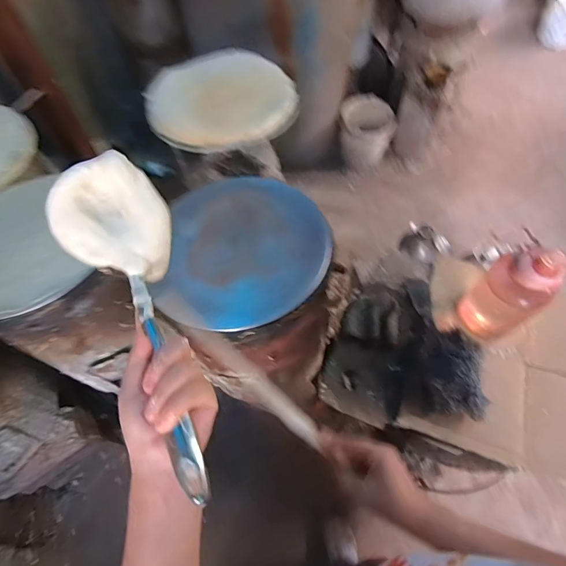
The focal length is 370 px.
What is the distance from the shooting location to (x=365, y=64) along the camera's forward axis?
6.653 feet

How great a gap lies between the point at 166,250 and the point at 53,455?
0.979 meters

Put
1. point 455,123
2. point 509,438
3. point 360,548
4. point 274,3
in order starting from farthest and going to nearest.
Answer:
point 455,123 → point 274,3 → point 360,548 → point 509,438

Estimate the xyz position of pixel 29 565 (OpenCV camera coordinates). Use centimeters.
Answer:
(-79.7, 88.6, 117.7)

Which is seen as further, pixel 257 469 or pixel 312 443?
pixel 257 469

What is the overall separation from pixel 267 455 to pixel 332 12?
1.781 metres

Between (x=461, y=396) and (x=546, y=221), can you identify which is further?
(x=546, y=221)

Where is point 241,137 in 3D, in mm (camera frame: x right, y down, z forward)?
(-102, -358, 923)

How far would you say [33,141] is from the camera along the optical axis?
101.1 centimetres

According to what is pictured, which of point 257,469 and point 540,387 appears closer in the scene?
point 540,387

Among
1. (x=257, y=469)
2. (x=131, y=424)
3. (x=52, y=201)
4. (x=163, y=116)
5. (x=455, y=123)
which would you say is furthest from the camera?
(x=455, y=123)

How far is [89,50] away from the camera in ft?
6.373

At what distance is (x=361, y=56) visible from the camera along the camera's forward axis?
1.976m

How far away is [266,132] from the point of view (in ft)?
3.067

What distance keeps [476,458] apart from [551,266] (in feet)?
1.080

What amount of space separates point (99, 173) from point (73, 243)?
7.7 cm

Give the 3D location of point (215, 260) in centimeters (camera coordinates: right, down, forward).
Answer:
(-13.1, -4.4, 72.7)

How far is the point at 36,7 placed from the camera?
1.699m

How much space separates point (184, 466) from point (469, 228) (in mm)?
1814

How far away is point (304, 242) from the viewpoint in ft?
2.423

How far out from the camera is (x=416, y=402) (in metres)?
0.667

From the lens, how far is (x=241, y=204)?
0.789 m

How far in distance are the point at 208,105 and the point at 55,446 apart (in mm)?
1026
